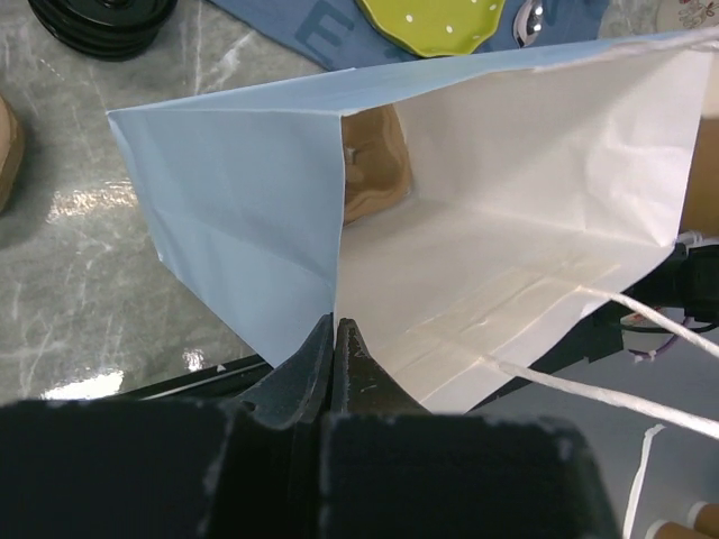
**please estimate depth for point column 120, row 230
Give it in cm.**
35.5

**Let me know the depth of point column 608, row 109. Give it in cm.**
25.9

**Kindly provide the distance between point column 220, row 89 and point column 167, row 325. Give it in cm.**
21.0

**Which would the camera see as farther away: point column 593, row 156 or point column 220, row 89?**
point column 220, row 89

